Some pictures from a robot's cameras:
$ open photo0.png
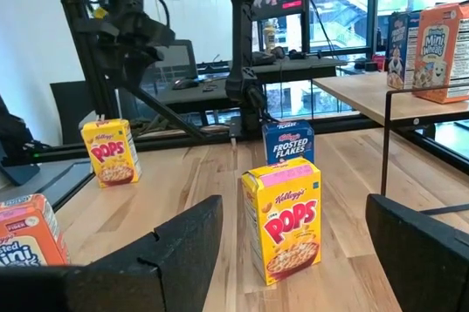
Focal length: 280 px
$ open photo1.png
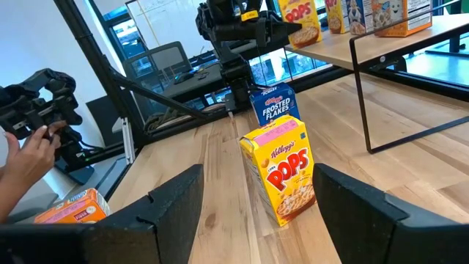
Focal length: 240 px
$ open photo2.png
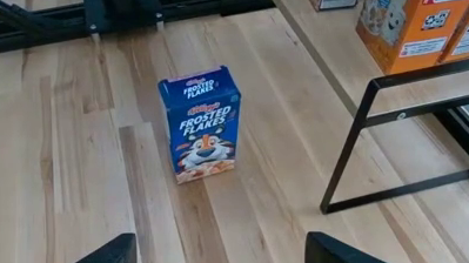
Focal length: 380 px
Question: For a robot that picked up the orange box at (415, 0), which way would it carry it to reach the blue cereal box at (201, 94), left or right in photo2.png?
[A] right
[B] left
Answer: B

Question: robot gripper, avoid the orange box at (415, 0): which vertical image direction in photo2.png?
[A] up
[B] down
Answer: B

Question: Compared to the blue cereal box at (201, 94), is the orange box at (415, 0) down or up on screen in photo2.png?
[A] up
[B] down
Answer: A

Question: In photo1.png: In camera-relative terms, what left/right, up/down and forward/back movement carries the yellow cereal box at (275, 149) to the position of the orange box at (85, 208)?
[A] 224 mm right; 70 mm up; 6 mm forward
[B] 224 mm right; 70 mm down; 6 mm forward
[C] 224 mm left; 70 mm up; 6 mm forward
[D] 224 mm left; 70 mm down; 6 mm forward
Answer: D

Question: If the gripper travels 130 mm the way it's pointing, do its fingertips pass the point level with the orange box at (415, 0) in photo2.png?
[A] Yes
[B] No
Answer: B

